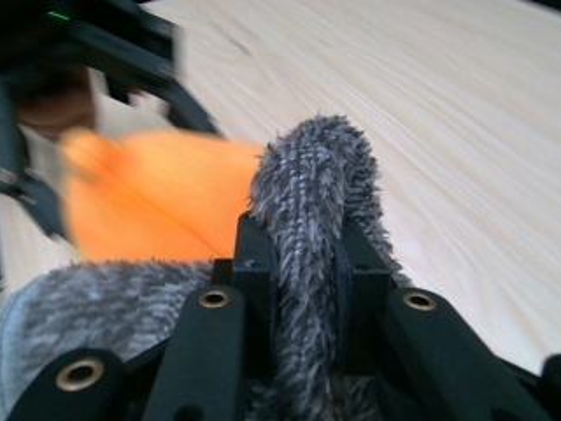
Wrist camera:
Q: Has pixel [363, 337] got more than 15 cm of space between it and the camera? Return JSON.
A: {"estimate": false}
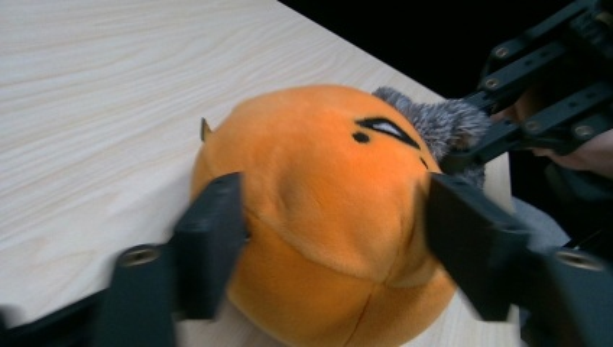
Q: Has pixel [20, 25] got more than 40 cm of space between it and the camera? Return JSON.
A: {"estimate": false}
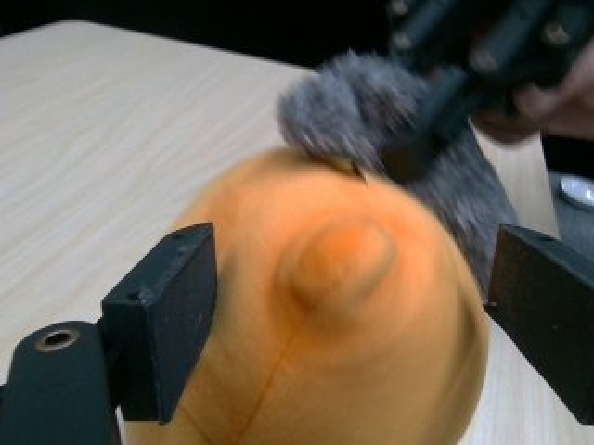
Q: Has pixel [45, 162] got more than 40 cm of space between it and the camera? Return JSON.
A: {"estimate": false}
